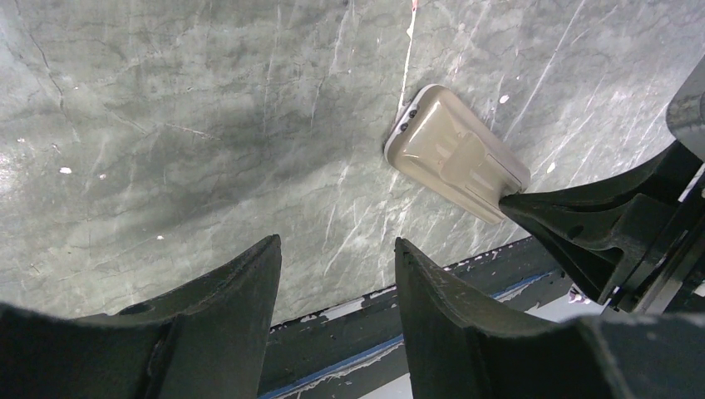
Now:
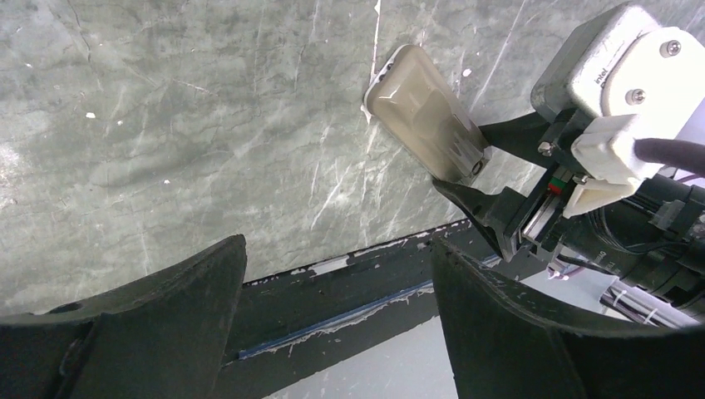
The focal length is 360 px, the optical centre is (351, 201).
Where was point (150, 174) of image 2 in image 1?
[140, 231]
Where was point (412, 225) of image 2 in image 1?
hidden
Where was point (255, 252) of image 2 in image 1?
hidden
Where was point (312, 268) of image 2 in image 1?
[323, 314]
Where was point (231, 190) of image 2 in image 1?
[235, 241]
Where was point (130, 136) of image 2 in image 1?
[115, 191]
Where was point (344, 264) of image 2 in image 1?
[359, 307]
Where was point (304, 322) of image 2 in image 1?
[313, 367]
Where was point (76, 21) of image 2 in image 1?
[43, 61]
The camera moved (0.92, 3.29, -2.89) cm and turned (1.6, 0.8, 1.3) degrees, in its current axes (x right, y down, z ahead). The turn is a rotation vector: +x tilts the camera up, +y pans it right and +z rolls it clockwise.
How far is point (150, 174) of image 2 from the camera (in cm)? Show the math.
Same point in image 1: (140, 231)
Lens distortion: small
Without the rotation = (140, 231) rotated by (-1.6, -0.8, -1.3) degrees = (133, 246)
Shift in y = 246 - 174 = 72 px
Pixels from centre = 246 - 201 = 45 px
Depth = (focal length × move down - pixels from centre × move ahead) / shift = (360 × 3.29 - 45 × (-2.89)) / 72 = (1184.4 - (-130.05)) / 72 = 1314.45 / 72 = 18.3 cm
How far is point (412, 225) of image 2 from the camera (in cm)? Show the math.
Same point in image 1: hidden, so can't triangulate
Depth ≈ 30.7 cm
